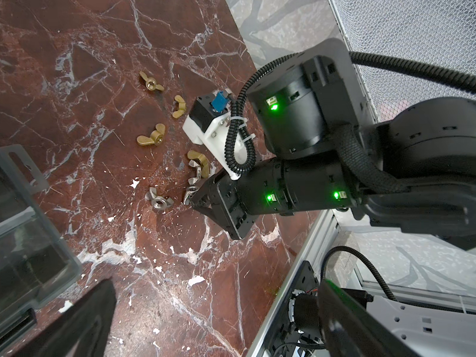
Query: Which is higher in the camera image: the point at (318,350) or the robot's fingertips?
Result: the robot's fingertips
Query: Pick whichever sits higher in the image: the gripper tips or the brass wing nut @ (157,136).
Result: the brass wing nut @ (157,136)
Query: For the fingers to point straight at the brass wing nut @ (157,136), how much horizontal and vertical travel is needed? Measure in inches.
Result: left: 3.2 inches and up: 0.4 inches
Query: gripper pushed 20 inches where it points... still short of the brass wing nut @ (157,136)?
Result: nope
